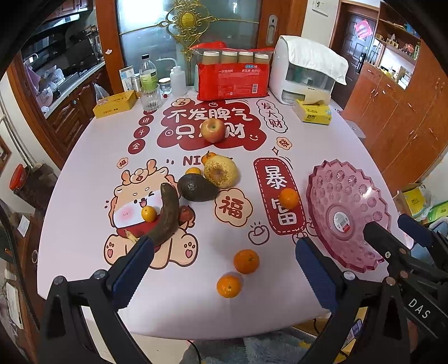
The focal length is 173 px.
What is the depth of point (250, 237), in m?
0.33
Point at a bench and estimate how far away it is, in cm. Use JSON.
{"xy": [84, 157], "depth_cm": 42.5}
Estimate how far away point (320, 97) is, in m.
0.50
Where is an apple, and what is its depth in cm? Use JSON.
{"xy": [213, 130], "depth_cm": 42.5}
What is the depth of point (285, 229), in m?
0.34
